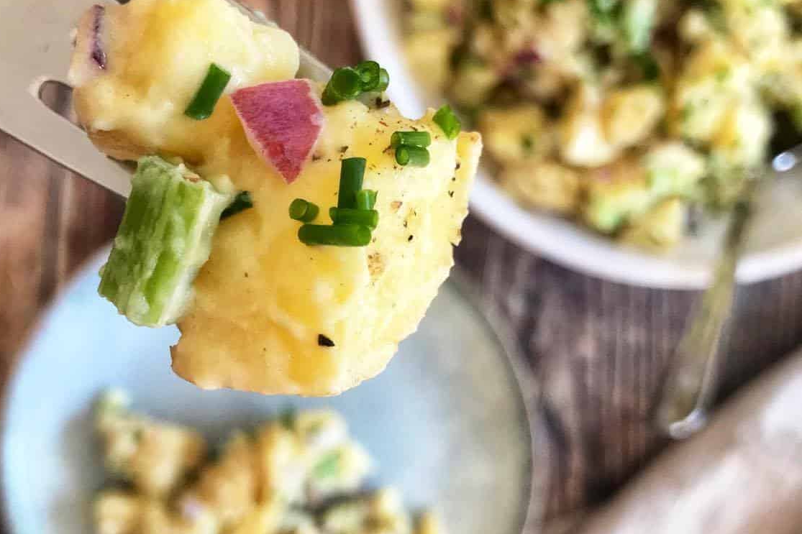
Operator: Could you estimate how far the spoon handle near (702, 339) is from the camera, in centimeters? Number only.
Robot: 62.8
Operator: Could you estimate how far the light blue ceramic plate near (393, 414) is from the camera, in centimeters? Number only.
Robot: 64.2
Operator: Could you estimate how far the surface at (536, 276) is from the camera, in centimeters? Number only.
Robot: 63.5
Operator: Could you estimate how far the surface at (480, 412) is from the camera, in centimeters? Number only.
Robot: 63.6
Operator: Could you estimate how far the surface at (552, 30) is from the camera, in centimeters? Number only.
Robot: 55.1
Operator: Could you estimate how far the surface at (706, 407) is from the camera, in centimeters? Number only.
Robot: 65.7
